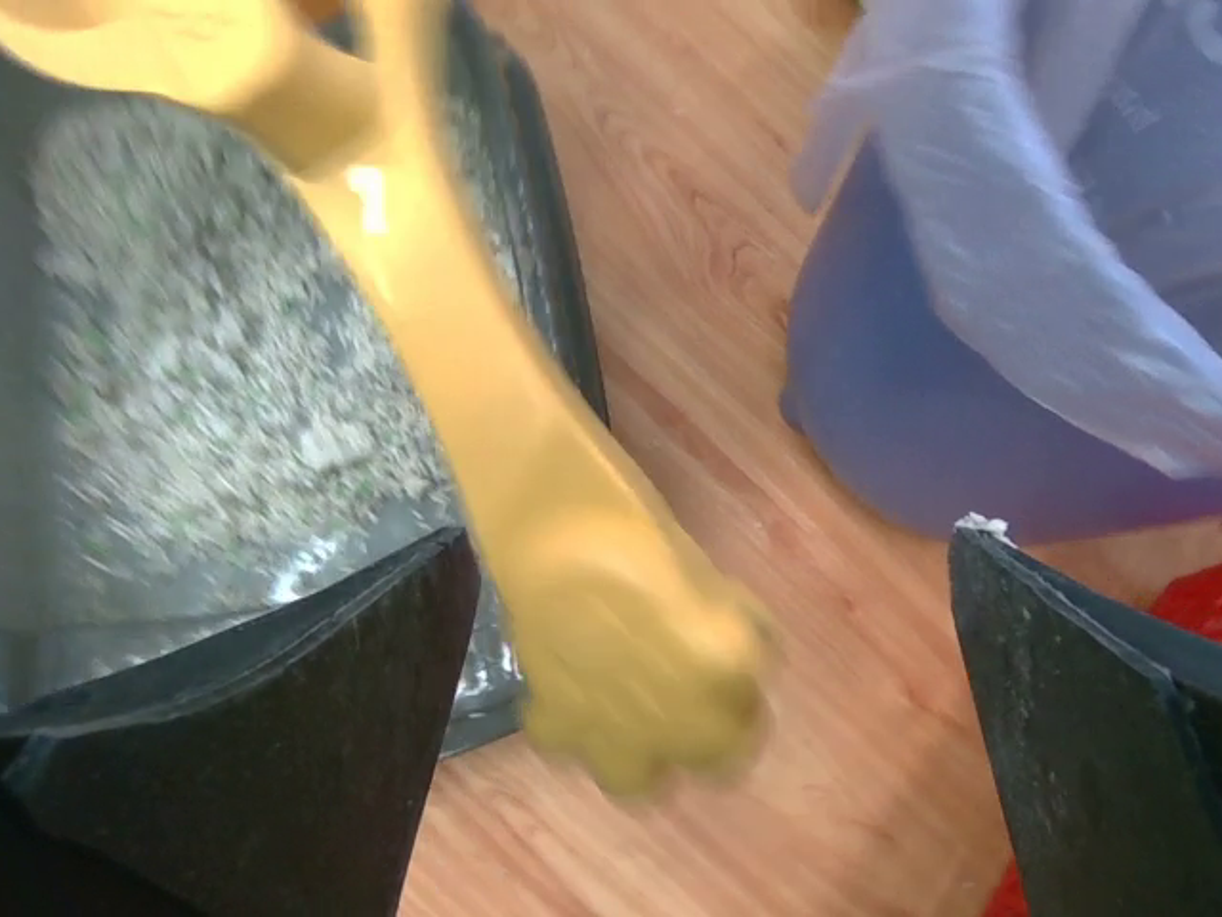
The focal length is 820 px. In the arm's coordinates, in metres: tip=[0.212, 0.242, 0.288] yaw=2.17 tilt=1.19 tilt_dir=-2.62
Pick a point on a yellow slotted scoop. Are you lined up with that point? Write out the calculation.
Yellow slotted scoop: at (638, 631)
Going straight down, the gripper lands at: (620, 652)
Error right in the image ≈ -0.015 m, after correcting for the viewing angle (in raw pixels, the point is right of the landing spot)
Error up in the image ≈ -0.017 m, after correcting for the viewing angle (in raw pixels, the point is above the landing spot)
Image right, in the arm's axes = (cos(yaw), sin(yaw)) = (cos(2.17), sin(2.17)) = (-0.564, 0.826)
Image up, in the arm's axes = (-sin(yaw), cos(yaw)) = (-0.826, -0.564)
Move = error right × image right + error up × image up = -0.015 × (-0.564, 0.826) + (-0.017) × (-0.826, -0.564) = (0.023, -0.003) m
Target = tip + move = (0.212, 0.242) + (0.023, -0.003) = (0.235, 0.239) m
Distance to move = √(0.023² + (-0.003)²) = 0.023 m
Lined up (within 0.02 m)? 0.023 ≥ 0.02, so no
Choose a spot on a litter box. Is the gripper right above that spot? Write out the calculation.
Litter box: at (8, 648)
Going straight down, the gripper lands at: (620, 652)
Error right in the image ≈ -0.220 m
Error up in the image ≈ -0.008 m
Image right, in the arm's axes = (cos(yaw), sin(yaw)) = (cos(2.17), sin(2.17)) = (-0.564, 0.826)
Image up, in the arm's axes = (-sin(yaw), cos(yaw)) = (-0.826, -0.564)
Move = error right × image right + error up × image up = -0.220 × (-0.564, 0.826) + (-0.008) × (-0.826, -0.564) = (0.131, -0.177) m
Target = tip + move = (0.212, 0.242) + (0.131, -0.177) = (0.343, 0.065) m
Distance to move = √(0.131² + (-0.177)²) = 0.220 m
Lined up (within 0.02 m)? 0.220 ≥ 0.02, so no
